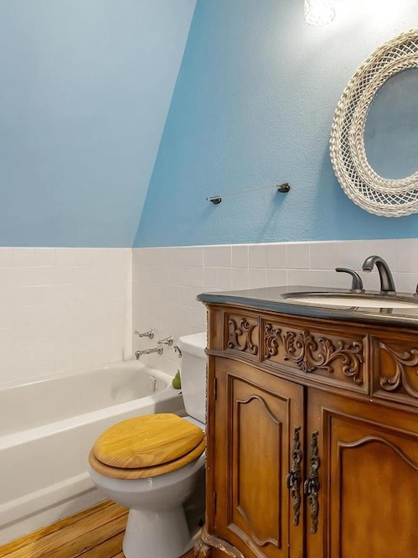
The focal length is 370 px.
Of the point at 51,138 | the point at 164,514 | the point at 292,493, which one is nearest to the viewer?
the point at 292,493

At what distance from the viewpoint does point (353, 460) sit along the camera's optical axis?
84 cm

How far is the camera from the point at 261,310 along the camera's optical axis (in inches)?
40.7

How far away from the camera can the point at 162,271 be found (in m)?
2.57

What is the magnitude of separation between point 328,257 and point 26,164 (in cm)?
173

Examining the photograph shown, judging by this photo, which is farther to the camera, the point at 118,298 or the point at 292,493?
the point at 118,298

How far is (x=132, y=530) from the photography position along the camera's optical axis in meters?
1.59

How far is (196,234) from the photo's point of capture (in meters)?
2.24

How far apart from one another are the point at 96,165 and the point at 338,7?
158 centimetres

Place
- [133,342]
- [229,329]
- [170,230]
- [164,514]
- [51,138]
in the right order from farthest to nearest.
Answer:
1. [133,342]
2. [170,230]
3. [51,138]
4. [164,514]
5. [229,329]

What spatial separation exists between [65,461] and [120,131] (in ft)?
5.96

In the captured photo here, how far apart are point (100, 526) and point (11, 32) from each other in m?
2.28

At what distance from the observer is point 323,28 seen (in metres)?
1.43

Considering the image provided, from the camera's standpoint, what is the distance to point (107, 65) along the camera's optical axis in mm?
1956

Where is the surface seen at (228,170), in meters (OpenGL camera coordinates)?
(0.11, 0.59, -1.97)

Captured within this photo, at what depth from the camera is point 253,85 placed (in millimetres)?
1763

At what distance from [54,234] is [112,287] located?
58 centimetres

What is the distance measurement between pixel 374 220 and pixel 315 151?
1.30 feet

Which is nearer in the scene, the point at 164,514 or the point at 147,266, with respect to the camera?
the point at 164,514

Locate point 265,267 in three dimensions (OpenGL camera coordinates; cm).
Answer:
(27, 6, -177)

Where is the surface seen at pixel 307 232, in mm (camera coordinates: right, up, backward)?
(426, 201, -1571)

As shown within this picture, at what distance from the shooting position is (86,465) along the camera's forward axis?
1952mm

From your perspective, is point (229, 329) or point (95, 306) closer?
point (229, 329)
